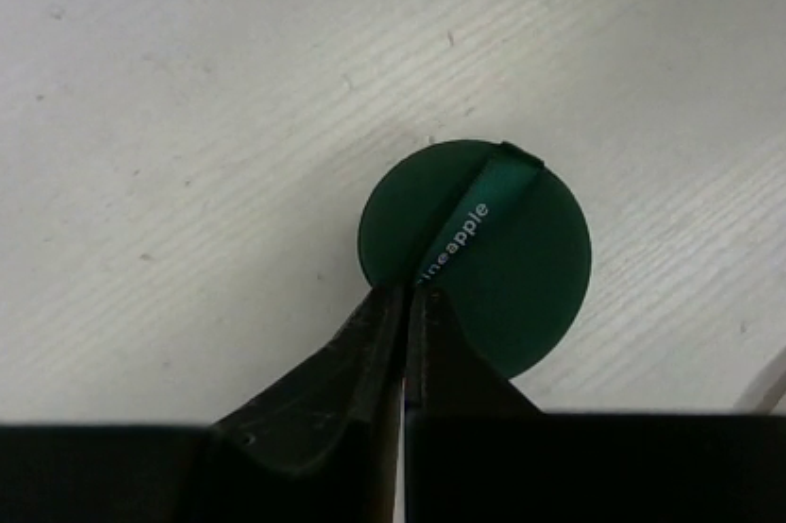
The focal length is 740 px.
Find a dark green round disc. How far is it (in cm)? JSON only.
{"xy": [482, 253], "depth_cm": 14.7}
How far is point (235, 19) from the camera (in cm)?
18.3
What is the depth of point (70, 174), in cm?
18.1
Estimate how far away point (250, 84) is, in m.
0.183
